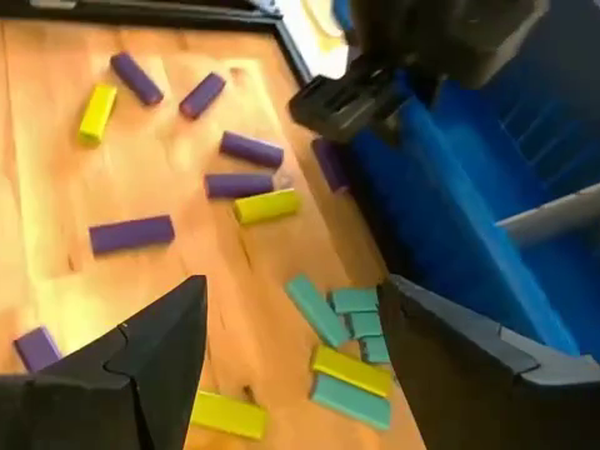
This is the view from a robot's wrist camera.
Let me know the depth of the spot at column 316, row 288. I need it in centimetres. Format: JSON -> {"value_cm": 42.6}
What's the depth to the spot at column 94, row 134, in centimetres? Format: JSON -> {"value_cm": 39.5}
Distance from the spot at column 46, row 276 to the spot at column 404, row 319, in centimetres? Format: JSON -> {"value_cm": 33.6}
At what distance from the camera does the spot at column 494, row 263 appear, in centimetres? Format: JSON -> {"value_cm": 29.2}
Using depth, how far is the spot at column 94, row 134 from the spot at column 54, row 170, in centimetres? Format: JSON -> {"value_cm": 5.5}
camera to the spot at column 46, row 276 distance pls
I need it in centimetres. Format: JSON -> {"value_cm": 32.5}
Which one is more distant from the lens: the spot at column 54, row 170 or the spot at column 404, row 319? Format: JSON -> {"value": "spot at column 54, row 170"}
